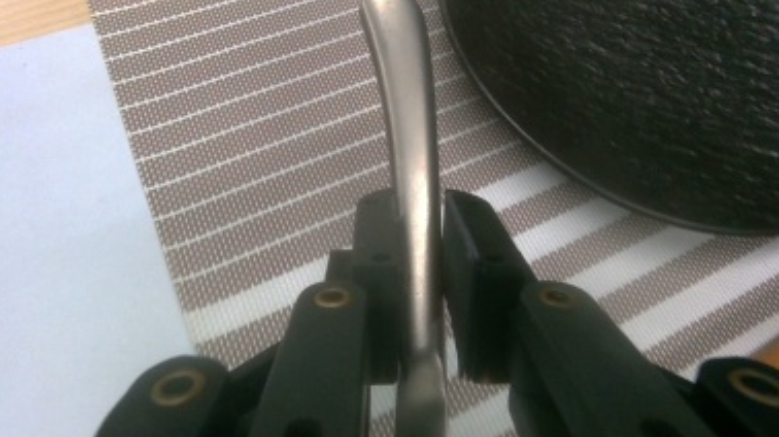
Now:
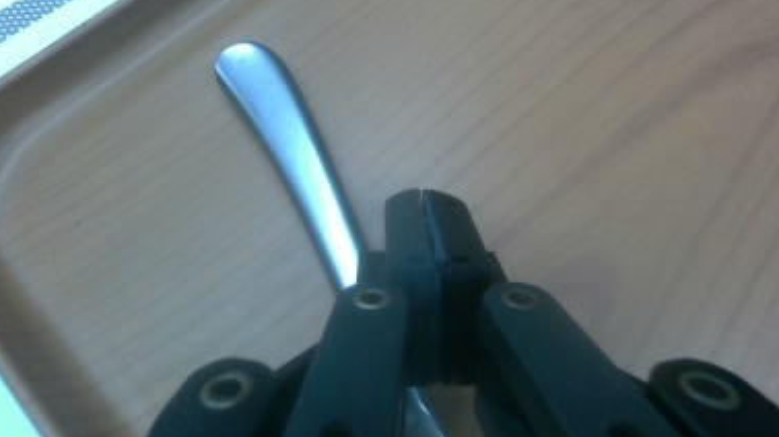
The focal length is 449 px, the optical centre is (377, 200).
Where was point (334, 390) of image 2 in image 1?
on the gripper
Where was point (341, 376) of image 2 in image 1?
on the gripper
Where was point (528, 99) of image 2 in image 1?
out of view
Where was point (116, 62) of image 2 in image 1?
out of view
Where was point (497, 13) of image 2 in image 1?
out of view
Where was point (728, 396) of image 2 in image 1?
on the gripper
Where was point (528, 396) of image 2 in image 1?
on the gripper
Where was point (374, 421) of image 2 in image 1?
on the gripper
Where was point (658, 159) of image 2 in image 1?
out of view
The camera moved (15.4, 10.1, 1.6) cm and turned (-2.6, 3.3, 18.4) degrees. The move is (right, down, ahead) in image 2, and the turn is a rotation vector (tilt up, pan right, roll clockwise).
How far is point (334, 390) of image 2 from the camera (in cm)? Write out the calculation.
In image 1: it moves with the camera, so can't triangulate
Depth by eye: about 5.1 cm
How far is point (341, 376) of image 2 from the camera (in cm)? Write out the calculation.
In image 1: it moves with the camera, so can't triangulate
Depth by eye: about 5.3 cm
